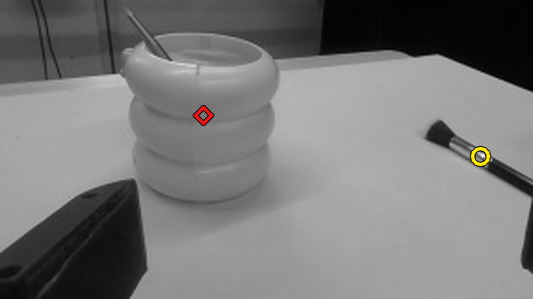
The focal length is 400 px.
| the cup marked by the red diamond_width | 9.8 cm |
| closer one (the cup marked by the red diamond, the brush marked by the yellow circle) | the cup |
